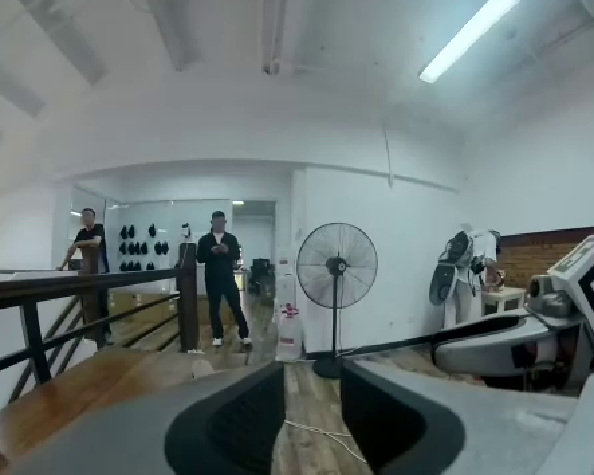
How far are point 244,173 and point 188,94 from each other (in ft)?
6.287

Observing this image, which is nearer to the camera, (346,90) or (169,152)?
(169,152)

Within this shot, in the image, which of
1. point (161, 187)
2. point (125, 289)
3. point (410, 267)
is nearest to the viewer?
point (410, 267)

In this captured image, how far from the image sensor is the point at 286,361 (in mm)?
1901

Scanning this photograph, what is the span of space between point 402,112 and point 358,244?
6.939 ft

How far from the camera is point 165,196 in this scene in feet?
11.935

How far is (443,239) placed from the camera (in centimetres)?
231.7

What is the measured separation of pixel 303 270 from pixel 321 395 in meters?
1.084

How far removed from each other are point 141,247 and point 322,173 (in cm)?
364.4

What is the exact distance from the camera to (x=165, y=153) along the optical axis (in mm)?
1944

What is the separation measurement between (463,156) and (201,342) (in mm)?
4634

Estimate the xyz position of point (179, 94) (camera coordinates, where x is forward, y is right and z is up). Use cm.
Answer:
(203.6, -140.2, 172.4)

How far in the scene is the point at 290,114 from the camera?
2.169 metres

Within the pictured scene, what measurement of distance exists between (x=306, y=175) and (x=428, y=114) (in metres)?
2.110

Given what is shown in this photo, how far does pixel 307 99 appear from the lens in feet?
7.280

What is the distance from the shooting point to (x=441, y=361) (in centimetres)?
13.2

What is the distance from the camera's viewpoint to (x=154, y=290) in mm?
3146

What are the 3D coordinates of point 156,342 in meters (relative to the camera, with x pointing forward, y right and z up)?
(2.135, -1.856, -1.300)

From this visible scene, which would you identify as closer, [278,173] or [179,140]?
[179,140]

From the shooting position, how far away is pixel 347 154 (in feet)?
7.232

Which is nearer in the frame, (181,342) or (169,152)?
(181,342)

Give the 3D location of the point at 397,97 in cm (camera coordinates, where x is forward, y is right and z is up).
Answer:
(229.4, 129.1, 191.7)

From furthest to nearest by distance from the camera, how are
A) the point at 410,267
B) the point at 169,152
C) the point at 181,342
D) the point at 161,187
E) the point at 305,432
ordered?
the point at 161,187 → the point at 410,267 → the point at 169,152 → the point at 181,342 → the point at 305,432
